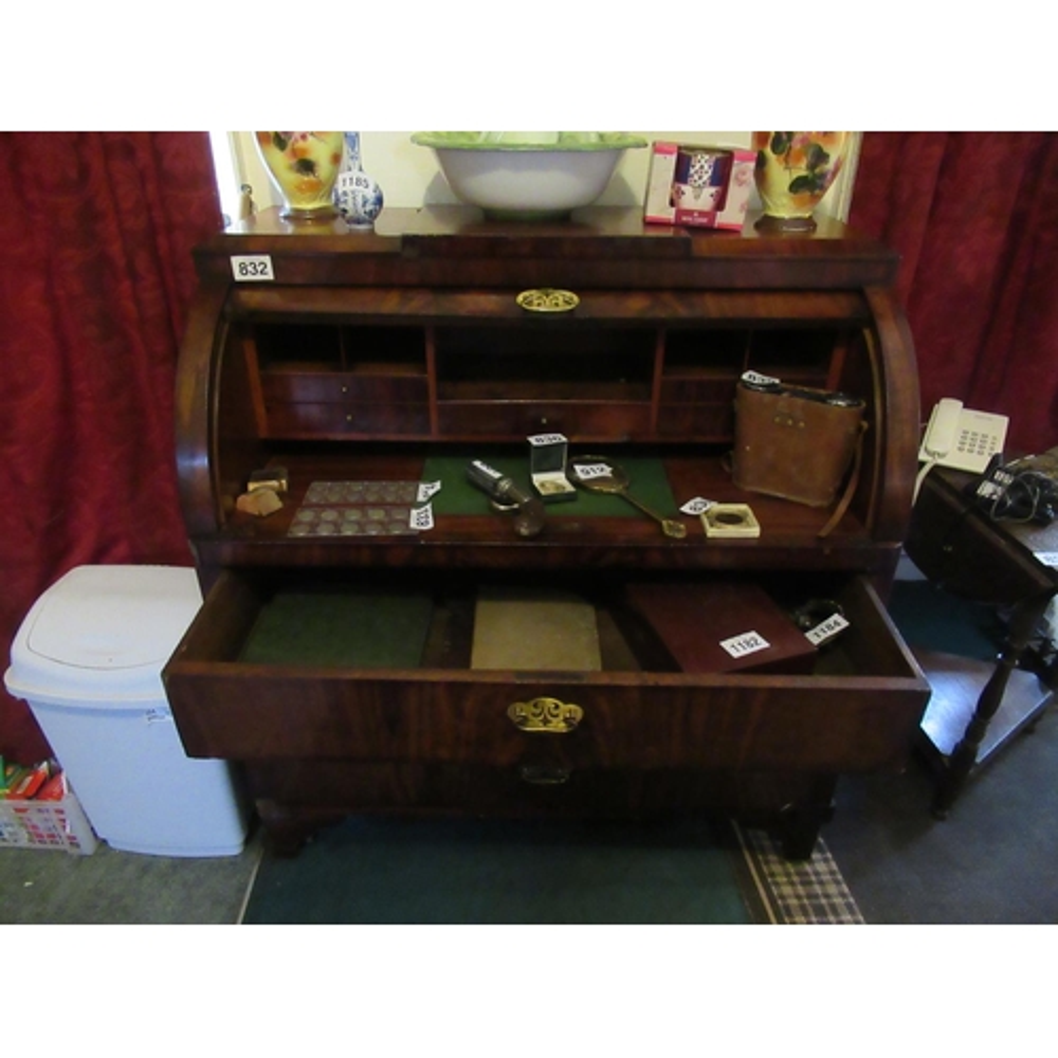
From the look of it, the floral vase at (794, 176) is 156 cm from the camera.
From the look of it, the brown leather case is 156 cm from the camera.
From the look of it, the green book is 163 cm from the camera.
From the look of it, the blue and white vase at (356, 189) is 152 cm from the camera.
From the look of it, the white ceramic bowl is 150 cm from the camera.
From the look of it, point (1035, 197) is 184 cm from the camera.
